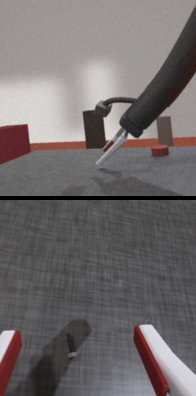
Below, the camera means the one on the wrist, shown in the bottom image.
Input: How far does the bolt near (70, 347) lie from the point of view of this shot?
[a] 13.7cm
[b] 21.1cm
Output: a
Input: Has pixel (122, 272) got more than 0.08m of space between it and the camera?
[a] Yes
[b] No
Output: a
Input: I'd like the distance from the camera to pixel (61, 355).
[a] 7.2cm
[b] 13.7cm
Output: b
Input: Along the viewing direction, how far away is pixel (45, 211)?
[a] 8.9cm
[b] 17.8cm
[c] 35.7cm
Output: b
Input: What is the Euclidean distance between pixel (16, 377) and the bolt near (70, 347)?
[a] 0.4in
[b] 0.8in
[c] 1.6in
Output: c
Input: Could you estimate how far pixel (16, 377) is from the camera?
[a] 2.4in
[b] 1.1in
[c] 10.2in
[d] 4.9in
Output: d
